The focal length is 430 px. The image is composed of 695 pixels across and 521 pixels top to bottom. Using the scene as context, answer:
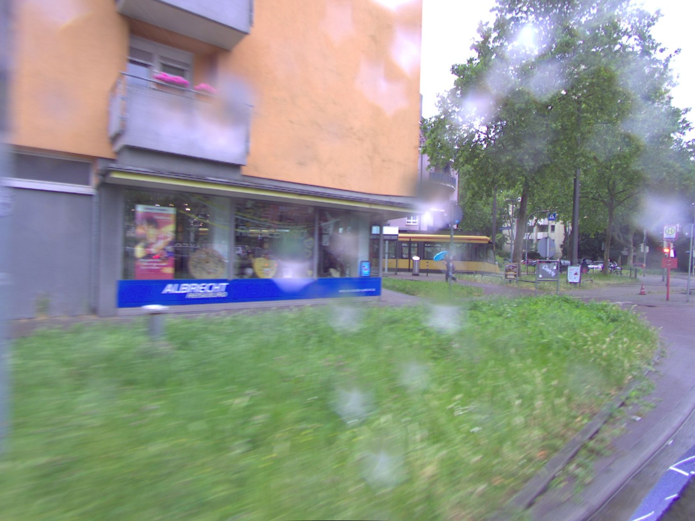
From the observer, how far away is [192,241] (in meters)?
9.99

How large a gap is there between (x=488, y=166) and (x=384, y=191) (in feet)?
38.8

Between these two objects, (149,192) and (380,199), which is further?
(380,199)

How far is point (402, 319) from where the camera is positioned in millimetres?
6680

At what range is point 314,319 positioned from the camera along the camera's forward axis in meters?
6.76

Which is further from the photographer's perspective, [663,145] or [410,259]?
[663,145]

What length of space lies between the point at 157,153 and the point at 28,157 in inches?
94.7

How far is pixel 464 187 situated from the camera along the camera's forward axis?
26.7m

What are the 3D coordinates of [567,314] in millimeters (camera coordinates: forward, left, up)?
(8578, -4307, -1009)

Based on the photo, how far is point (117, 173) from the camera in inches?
304

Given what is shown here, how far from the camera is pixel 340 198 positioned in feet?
35.8

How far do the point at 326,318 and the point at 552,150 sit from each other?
67.7 feet

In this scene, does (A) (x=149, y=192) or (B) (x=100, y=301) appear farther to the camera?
(A) (x=149, y=192)

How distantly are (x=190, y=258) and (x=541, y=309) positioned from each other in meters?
7.67

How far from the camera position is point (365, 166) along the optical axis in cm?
1274

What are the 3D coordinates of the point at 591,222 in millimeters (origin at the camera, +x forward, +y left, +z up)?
(40957, -22836, 3454)

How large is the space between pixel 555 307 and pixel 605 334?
339cm

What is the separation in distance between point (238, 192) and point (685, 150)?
37.4 metres

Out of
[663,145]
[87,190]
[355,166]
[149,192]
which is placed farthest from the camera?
[663,145]

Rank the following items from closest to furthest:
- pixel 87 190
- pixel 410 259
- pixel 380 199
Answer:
pixel 87 190, pixel 380 199, pixel 410 259

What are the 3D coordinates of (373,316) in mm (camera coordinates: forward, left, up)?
(6421, -382, -804)

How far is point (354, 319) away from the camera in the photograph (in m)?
6.90

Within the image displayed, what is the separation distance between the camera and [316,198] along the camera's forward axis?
10.5 m
